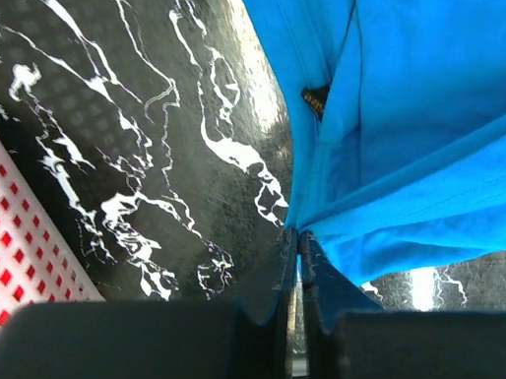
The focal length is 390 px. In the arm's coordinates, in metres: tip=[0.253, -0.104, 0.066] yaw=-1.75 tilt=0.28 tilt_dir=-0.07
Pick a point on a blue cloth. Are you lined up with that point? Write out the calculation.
Blue cloth: pixel (464, 144)
Spot straight below the gripper: (303, 184)
Offset right in the picture ≈ 0.066 m
Offset up in the picture ≈ 0.027 m
Picture right, in the arm's axes = (cos(yaw), sin(yaw)) = (cos(-1.75), sin(-1.75)) = (-0.178, -0.984)
Picture up, in the arm's axes = (-sin(yaw), cos(yaw)) = (0.984, -0.178)
Move = offset right · picture right + offset up · picture up = 0.066 · (-0.178, -0.984) + 0.027 · (0.984, -0.178) = (0.015, -0.070) m
New position = tip + move = (0.253, -0.104) + (0.015, -0.070) = (0.268, -0.174) m
Length of the move = √(0.015² + (-0.070)²) = 0.072 m
Lined up (within 0.02 m)? 0.072 ≥ 0.02, so no
